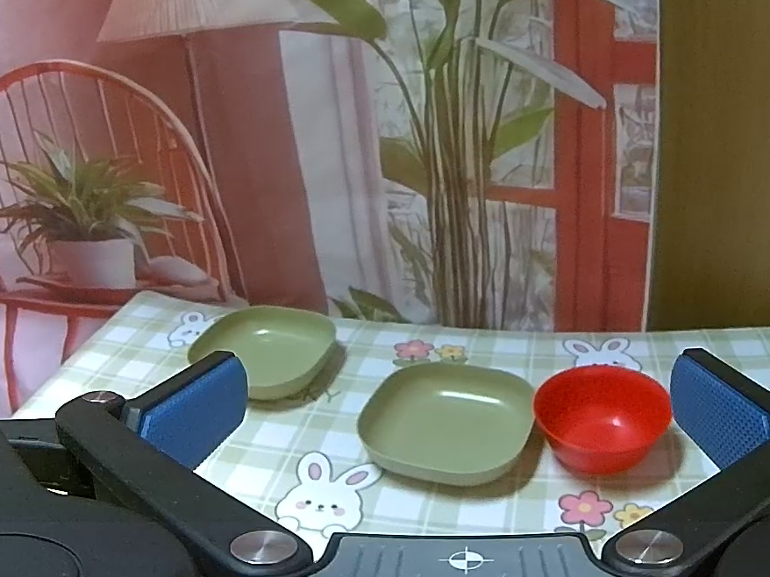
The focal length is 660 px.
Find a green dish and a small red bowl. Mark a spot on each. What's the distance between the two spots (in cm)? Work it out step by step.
Green dish: at (442, 422), depth ≈ 56.8 cm
Small red bowl: at (602, 417), depth ≈ 55.0 cm
Offset in the image plane ≈ 14.3 cm
Depth offset = 56.8 - 55.0 = 1.8 cm
Straight-line distance = √(offset in the image plane² + depth offset²) = √(14.3² + 1.8²) = 14.4 cm
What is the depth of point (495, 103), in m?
0.67
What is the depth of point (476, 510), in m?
0.47
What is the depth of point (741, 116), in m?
0.66
